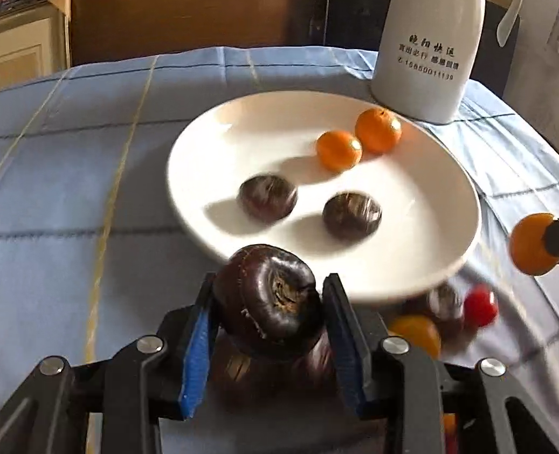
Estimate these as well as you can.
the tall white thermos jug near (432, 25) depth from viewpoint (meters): 0.320
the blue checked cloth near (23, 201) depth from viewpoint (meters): 0.235
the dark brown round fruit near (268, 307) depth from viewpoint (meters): 0.102
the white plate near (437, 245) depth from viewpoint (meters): 0.235
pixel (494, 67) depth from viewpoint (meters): 1.157
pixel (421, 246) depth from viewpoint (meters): 0.239
